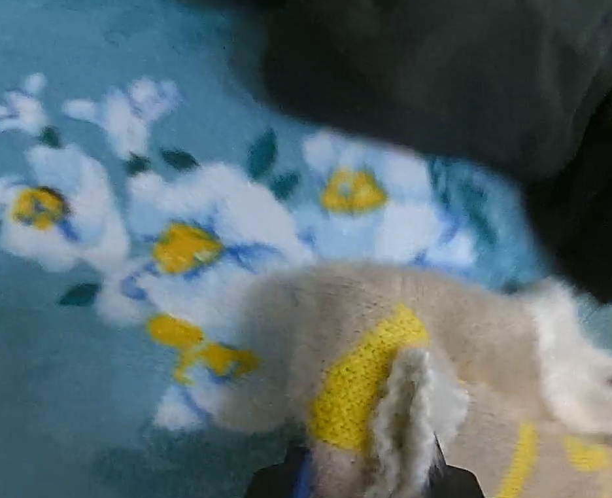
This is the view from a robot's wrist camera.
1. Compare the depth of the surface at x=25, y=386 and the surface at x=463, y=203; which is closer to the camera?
The surface at x=25, y=386.
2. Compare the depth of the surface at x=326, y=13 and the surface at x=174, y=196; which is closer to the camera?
The surface at x=326, y=13.
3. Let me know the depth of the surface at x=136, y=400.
Approximately 5.5 inches.
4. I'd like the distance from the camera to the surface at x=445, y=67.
Approximately 5.3 inches.
